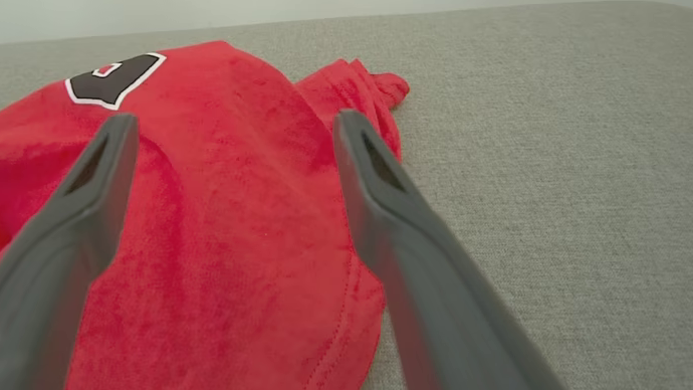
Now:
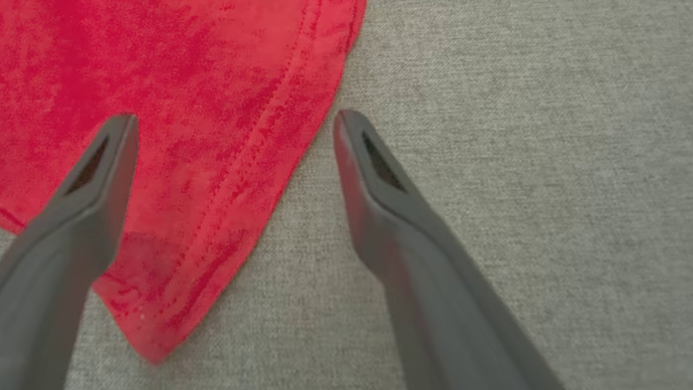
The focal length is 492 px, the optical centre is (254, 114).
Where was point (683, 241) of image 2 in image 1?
out of view
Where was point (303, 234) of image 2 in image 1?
out of view
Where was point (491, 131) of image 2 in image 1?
out of view
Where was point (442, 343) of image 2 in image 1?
on the gripper
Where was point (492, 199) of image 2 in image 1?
out of view
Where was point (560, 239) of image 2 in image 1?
out of view
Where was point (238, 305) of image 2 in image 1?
out of view
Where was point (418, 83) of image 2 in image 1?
hidden
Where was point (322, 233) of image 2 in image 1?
out of view
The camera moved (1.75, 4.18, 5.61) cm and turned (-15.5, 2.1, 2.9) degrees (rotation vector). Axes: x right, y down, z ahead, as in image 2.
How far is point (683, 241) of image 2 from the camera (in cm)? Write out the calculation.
Same point in image 1: out of view, so can't triangulate
Estimated depth ≈ 12.4 cm
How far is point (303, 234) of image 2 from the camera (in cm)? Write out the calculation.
Same point in image 1: out of view, so can't triangulate
Estimated depth ≈ 13.9 cm
